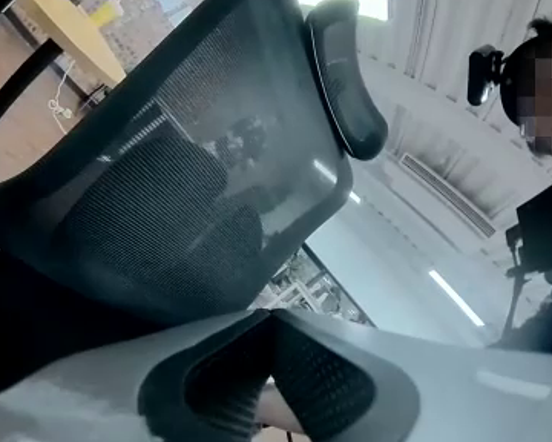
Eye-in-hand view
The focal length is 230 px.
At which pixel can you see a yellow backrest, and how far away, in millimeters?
This image doesn't seem to have a yellow backrest in it.
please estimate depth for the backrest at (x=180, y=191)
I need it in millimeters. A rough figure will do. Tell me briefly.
About 269 millimetres from the camera.
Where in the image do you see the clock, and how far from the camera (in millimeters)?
I can't spot any clock.
